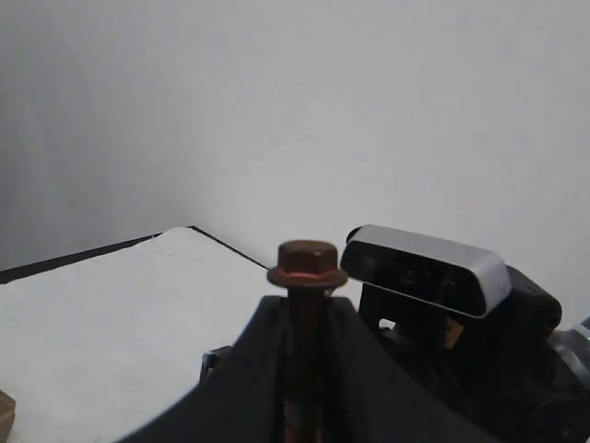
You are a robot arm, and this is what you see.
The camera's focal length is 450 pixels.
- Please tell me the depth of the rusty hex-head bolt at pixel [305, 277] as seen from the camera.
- 0.110 metres
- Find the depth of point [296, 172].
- 0.787 metres
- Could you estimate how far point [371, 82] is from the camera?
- 0.708 metres
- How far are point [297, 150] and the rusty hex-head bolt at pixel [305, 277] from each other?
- 0.677 metres
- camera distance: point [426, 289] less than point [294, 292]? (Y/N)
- N
